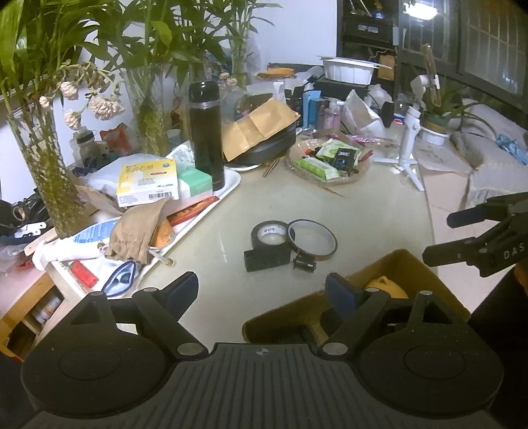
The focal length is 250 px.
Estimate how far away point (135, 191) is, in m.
0.37
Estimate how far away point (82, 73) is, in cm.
18.5
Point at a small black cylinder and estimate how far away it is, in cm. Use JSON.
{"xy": [304, 265], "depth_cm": 35.9}
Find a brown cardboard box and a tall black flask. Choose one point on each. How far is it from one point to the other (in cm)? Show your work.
Brown cardboard box: pixel (406, 261), depth ≈ 28.4 cm
Tall black flask: pixel (206, 132), depth ≈ 46.7 cm
Gap in the image plane ≈ 38.5 cm
Depth gap = 46.7 - 28.4 = 18.3 cm
Distance = √(gap in the image plane² + depth gap²) = √(38.5² + 18.3²) = 42.6 cm
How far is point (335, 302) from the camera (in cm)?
11.6
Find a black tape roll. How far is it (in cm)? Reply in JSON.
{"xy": [269, 236], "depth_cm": 43.1}
